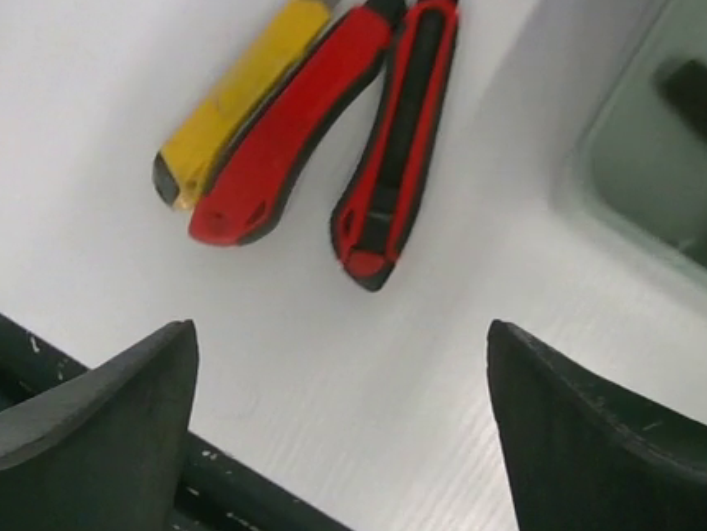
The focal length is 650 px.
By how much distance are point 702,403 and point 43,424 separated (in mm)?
319

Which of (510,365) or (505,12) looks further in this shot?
(505,12)

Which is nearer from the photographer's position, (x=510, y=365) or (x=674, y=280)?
(x=510, y=365)

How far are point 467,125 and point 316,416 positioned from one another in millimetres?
170

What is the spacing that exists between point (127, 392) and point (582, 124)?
0.288 m

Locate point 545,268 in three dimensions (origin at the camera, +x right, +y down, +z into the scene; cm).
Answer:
(9.7, 0.2, 32.7)

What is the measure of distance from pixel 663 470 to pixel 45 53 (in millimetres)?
378

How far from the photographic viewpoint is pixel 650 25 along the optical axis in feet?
1.074

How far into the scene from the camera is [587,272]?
325 millimetres

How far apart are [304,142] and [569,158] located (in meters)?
0.135

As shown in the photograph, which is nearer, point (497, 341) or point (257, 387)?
point (497, 341)

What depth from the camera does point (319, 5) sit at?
12.93 inches

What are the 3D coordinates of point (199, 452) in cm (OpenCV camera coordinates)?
(-8.2, 10.0, 33.9)

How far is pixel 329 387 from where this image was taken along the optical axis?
1.098ft

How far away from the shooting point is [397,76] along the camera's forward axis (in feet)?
1.042

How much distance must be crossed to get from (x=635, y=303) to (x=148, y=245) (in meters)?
0.254

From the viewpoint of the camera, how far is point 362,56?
1.048 feet

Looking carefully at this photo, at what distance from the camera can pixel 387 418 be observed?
13.06 inches

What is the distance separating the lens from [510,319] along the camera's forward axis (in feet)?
1.077

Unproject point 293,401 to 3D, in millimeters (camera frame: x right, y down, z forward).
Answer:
(-31, 71, 336)

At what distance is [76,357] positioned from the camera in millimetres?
346
